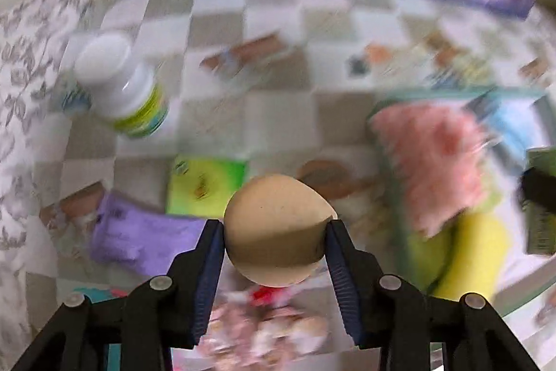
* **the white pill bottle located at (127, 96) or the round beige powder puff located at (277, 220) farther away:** the white pill bottle
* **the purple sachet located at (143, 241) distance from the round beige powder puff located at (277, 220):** 16.3 cm
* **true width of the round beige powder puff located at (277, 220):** 4.4 cm
